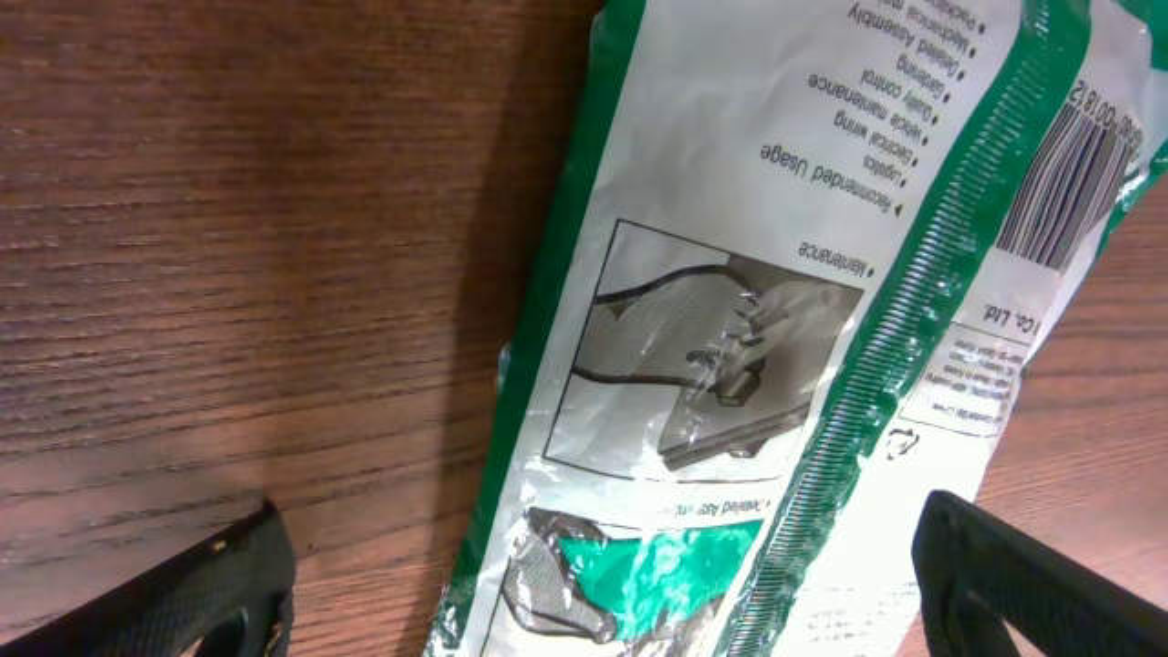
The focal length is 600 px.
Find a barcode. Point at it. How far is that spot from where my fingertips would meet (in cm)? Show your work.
Where the fingertips would meet: pixel (580, 539), depth ~ 9.5 cm
Barcode: pixel (1068, 190), depth ~ 11.3 cm
Forward = object depth - fingertip depth = 11.3 - 9.5 = 1.8 cm
Right of the fingertips ~ 9.4 cm
Down from the fingertips ~ -6.1 cm
Straight-line distance = sqrt(forward**2 + right**2 + down**2) = sqrt(1.8**2 + 9.4**2 + (-6.1)**2) = 11.3 cm
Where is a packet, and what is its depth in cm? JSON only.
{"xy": [862, 170], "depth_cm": 9.4}
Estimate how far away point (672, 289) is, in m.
0.089
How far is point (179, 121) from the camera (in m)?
0.076
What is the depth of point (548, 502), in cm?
9.7
